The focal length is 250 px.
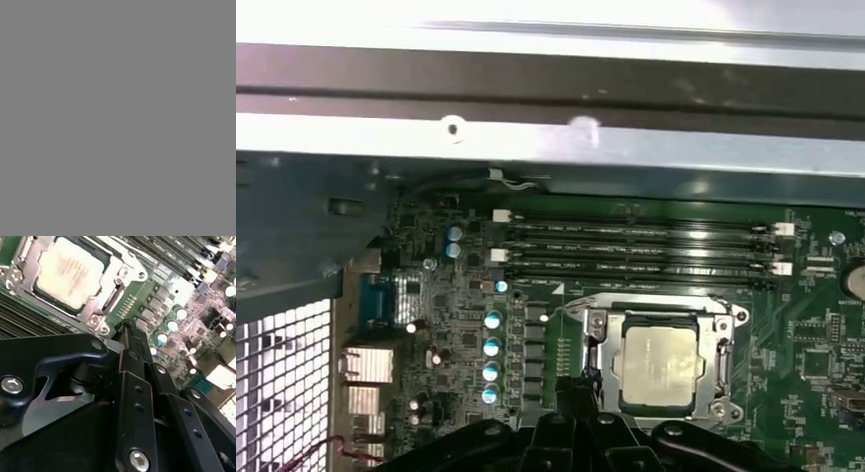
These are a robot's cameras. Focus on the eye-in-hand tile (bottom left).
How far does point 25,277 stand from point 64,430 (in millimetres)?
153

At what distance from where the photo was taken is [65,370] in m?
0.109

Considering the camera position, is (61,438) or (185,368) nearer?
(61,438)

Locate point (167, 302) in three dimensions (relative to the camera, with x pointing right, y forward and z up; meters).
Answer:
(0.041, 0.208, 0.043)

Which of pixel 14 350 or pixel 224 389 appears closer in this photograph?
pixel 14 350

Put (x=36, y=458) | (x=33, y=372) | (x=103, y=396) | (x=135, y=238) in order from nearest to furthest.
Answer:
(x=36, y=458)
(x=33, y=372)
(x=103, y=396)
(x=135, y=238)

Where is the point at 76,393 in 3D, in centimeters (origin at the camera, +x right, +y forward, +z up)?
(-1.9, 11.2, -1.8)

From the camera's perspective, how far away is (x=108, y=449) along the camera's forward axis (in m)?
0.071

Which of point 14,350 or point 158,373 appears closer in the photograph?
point 14,350

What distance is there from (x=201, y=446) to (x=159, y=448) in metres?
0.014

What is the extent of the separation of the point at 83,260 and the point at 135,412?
0.451 feet

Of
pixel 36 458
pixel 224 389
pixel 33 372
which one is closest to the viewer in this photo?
pixel 36 458

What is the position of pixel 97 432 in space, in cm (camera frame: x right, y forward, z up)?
(-0.7, 7.7, -2.4)

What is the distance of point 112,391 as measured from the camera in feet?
0.329

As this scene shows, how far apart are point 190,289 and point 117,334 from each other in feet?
0.265

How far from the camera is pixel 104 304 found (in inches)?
7.94

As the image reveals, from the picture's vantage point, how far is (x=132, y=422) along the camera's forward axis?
7.6 cm

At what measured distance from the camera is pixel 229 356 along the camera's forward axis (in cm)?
21.1

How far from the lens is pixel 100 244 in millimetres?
182

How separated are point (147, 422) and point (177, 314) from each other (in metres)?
0.143

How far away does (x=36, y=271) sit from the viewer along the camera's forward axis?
18.6 centimetres

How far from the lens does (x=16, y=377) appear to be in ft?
0.249

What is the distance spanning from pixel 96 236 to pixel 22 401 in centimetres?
14.8
